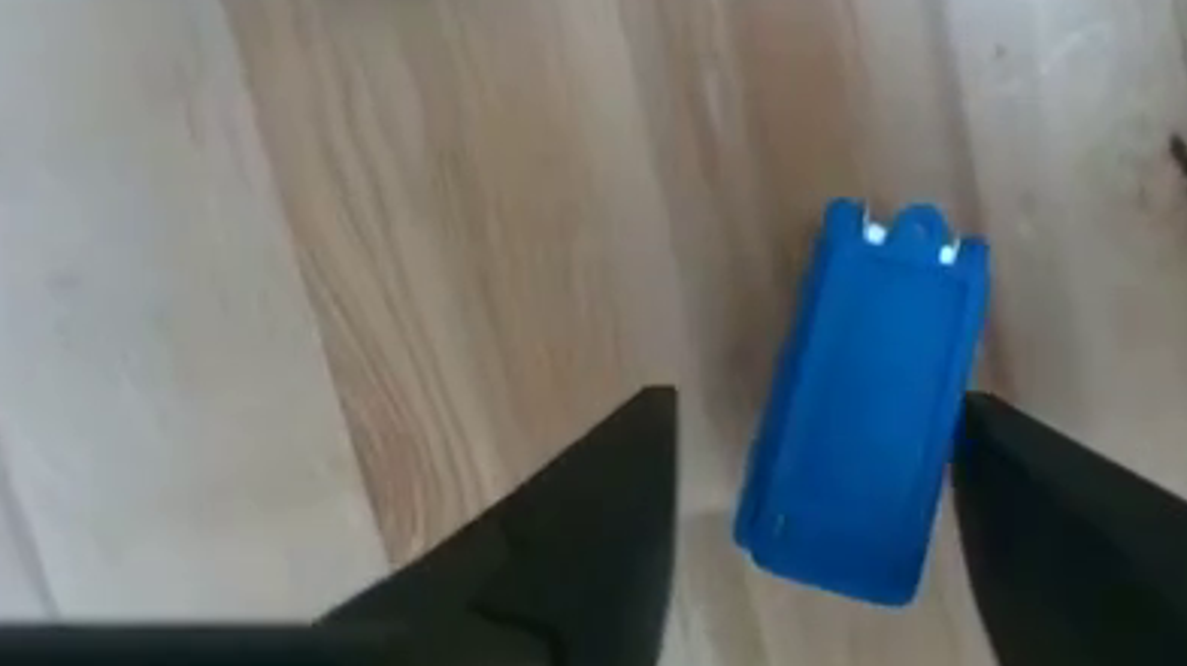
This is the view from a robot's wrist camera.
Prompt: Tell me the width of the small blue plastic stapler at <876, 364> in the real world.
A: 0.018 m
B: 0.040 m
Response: A

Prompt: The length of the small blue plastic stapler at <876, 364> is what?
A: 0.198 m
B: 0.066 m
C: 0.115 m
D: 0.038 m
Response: D

